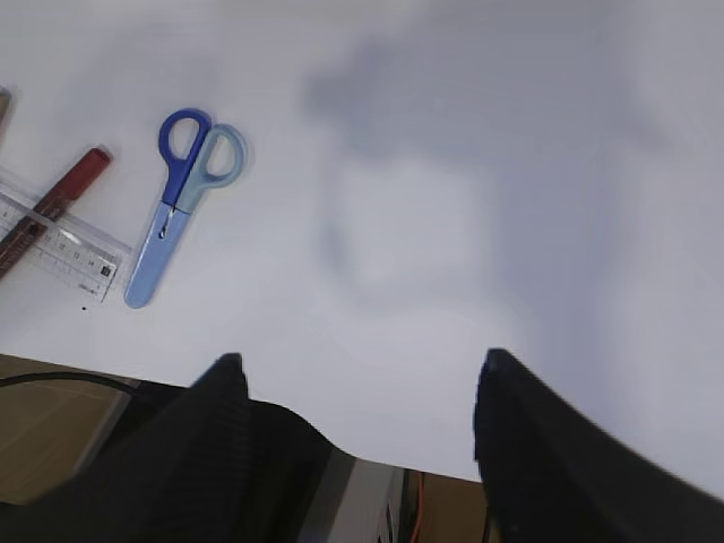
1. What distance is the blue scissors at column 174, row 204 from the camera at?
Relative to the camera, the blue scissors at column 174, row 204 sits at a depth of 320 millimetres.
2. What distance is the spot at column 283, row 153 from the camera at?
Relative to the camera, the spot at column 283, row 153 sits at a depth of 315 millimetres.
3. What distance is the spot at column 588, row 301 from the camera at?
Relative to the camera, the spot at column 588, row 301 sits at a depth of 303 millimetres.
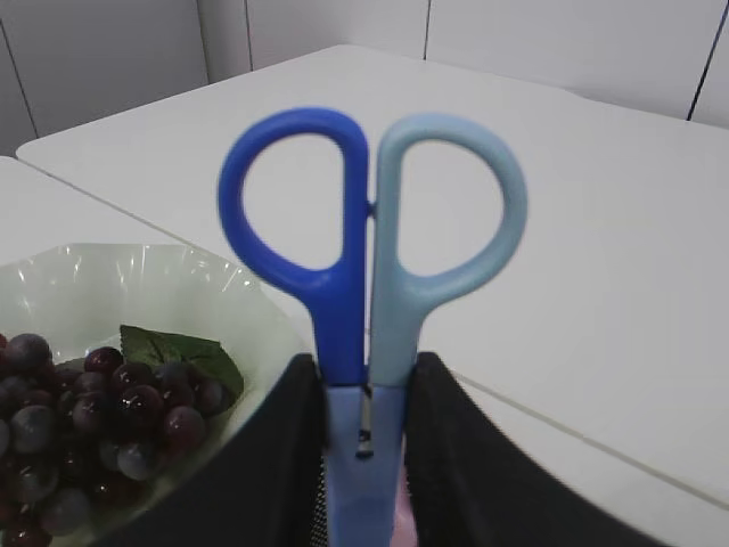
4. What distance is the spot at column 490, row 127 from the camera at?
Relative to the camera, the spot at column 490, row 127 sits at a depth of 682 millimetres.
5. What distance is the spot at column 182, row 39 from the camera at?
Relative to the camera, the spot at column 182, row 39 sits at a depth of 1159 millimetres.
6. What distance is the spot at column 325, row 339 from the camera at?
Relative to the camera, the spot at column 325, row 339 sits at a depth of 106 millimetres.
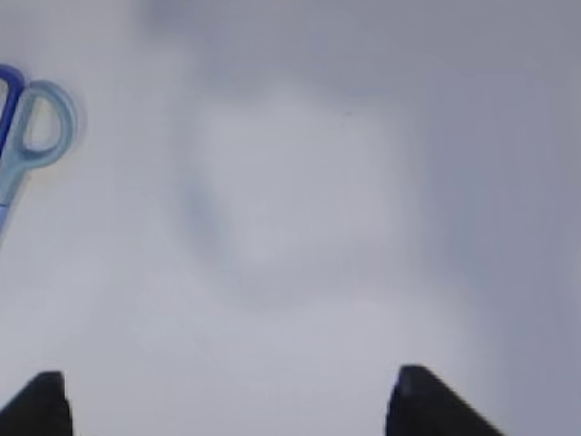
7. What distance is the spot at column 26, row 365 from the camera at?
Relative to the camera, the spot at column 26, row 365 sits at a depth of 332 millimetres.
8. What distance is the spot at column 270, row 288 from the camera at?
Relative to the camera, the spot at column 270, row 288 sits at a depth of 318 millimetres.
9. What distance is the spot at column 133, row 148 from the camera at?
Relative to the camera, the spot at column 133, row 148 sits at a depth of 315 millimetres.
